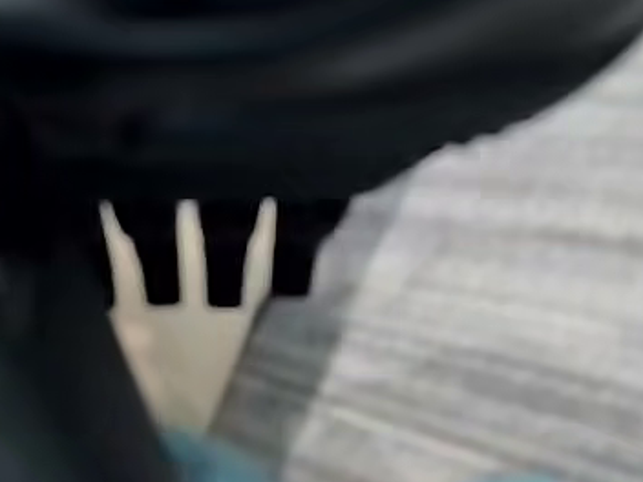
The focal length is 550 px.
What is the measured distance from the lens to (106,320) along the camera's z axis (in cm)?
7.1

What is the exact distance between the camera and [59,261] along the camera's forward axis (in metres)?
0.062

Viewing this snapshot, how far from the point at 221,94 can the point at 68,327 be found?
0.033 meters

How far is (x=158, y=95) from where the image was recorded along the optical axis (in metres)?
0.051

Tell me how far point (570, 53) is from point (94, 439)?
67 millimetres

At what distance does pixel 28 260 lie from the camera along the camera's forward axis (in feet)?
0.189

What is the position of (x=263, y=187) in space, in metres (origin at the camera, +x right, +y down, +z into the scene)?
(-0.007, -0.006, 0.065)

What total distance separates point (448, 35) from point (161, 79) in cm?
2.5

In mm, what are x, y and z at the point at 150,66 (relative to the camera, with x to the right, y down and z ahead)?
(-15, -15, 48)

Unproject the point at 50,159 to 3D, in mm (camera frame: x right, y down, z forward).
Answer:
(-28, -9, 54)

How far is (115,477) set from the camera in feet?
0.223

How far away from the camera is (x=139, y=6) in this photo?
45mm

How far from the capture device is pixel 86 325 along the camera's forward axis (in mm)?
65

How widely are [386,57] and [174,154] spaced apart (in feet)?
0.072

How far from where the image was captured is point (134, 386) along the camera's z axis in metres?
0.074

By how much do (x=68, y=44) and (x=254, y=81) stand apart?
16 mm

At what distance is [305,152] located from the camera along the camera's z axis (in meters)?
0.060
